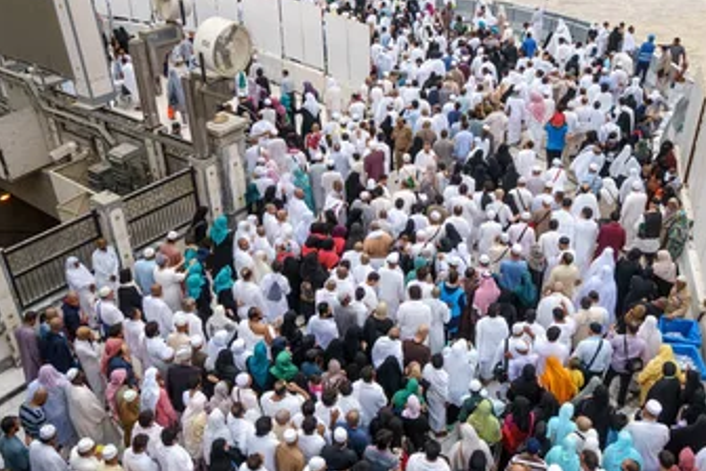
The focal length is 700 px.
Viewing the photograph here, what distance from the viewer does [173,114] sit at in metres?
13.8

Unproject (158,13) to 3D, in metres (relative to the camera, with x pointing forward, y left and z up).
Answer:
(13.31, 3.67, 4.20)

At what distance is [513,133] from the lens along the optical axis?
12550 millimetres

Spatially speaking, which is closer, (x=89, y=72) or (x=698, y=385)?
(x=698, y=385)

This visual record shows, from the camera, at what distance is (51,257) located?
27.8ft

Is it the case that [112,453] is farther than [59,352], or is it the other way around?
[59,352]

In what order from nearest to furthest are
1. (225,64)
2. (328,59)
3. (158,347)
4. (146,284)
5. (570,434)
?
(570,434)
(158,347)
(146,284)
(225,64)
(328,59)

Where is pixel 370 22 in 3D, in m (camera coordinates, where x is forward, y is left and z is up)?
(16.37, -0.43, 5.02)

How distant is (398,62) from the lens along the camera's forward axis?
578 inches

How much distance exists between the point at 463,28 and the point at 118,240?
11066 millimetres

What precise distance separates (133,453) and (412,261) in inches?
144

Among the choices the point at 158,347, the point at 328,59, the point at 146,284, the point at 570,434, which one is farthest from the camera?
the point at 328,59

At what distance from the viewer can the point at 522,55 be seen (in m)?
15.0

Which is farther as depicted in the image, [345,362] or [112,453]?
[345,362]

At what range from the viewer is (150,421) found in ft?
19.7

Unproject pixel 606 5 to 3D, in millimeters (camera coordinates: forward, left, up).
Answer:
(23883, -8779, 7977)

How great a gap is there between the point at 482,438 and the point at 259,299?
3018mm

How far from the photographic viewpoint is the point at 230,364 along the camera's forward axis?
6.87 m

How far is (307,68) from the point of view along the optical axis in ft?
52.5

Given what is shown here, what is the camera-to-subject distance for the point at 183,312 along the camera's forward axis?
7.60m

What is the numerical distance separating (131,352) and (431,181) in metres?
4.72

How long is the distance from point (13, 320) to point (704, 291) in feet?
26.9

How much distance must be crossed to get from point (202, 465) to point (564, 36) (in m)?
12.3
